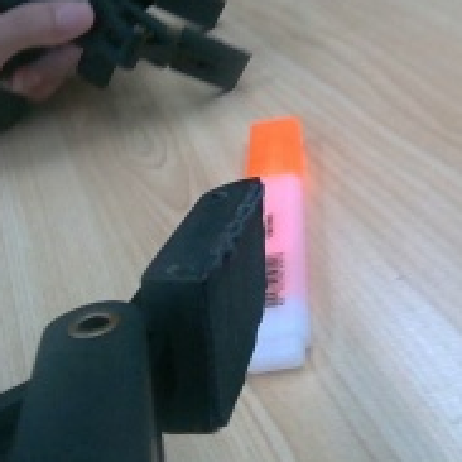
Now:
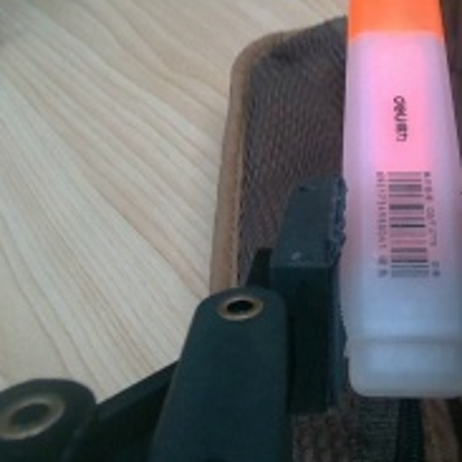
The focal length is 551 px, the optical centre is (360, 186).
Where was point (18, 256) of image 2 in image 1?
[315, 341]
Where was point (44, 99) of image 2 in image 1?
[308, 153]
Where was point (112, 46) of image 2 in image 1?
[372, 98]
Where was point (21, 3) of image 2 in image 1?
[265, 49]
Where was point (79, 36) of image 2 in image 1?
[333, 86]
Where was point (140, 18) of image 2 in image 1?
[396, 69]
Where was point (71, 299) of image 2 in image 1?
[392, 408]
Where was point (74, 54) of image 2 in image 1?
[331, 105]
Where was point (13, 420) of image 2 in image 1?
on the gripper
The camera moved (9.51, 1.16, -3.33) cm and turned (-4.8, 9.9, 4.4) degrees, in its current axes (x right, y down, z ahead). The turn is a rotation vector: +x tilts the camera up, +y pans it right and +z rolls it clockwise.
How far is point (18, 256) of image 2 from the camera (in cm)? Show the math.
Same point in image 1: (315, 341)
Lens distortion: small
Without the rotation = (315, 341) rotated by (4.8, -9.9, -4.4) degrees = (229, 302)
Shift in x = 229 − 18 = 211 px
Pixels from centre = 229 − 360 = -131 px
Depth = (focal length × move right − pixels from centre × move ahead) / shift = (551 × 9.51 − (-131) × (-3.33)) / 211 = (5240.01 − 436.23) / 211 = 4803.78 / 211 = 22.8 cm
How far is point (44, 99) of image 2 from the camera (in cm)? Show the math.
Same point in image 1: (308, 153)
Lens distortion: small
Without the rotation = (308, 153) rotated by (4.8, -9.9, -4.4) degrees = (204, 112)
Shift in x = 204 − 44 = 160 px
Pixels from centre = 204 − 360 = -156 px
Depth = (focal length × move right − pixels from centre × move ahead) / shift = (551 × 9.51 − (-156) × (-3.33)) / 160 = (5240.01 − 519.48) / 160 = 4720.53 / 160 = 29.5 cm
